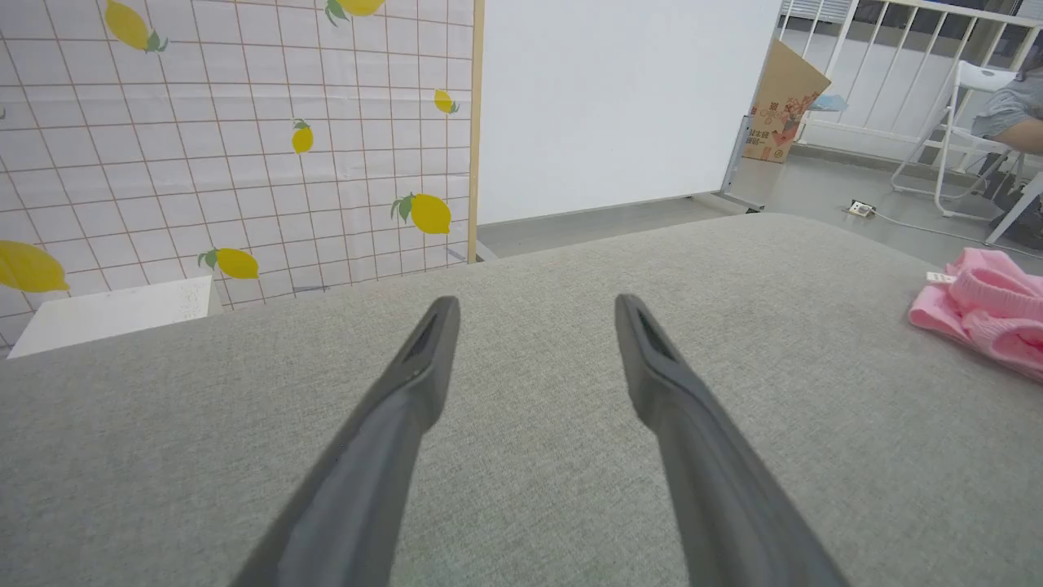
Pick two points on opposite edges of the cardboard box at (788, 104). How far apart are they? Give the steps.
Actual size ≈ 52.9 cm
Endpoints: (772, 161), (802, 58)
Size in pixels = √((802 - 772)² + (161 - 58)²) = 107 px
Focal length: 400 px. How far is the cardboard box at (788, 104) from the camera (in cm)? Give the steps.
Distance from the camera = focal length · actual size / size in pixels = 400 · 52.9 / 107 = 197.8 cm
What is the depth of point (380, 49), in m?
0.553
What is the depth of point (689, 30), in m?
0.991
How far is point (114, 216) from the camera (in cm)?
49.4
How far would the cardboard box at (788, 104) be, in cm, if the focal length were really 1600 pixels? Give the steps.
Distance from the camera = focal length · actual size / size in pixels = 1600 · 52.9 / 107 = 791.0 cm
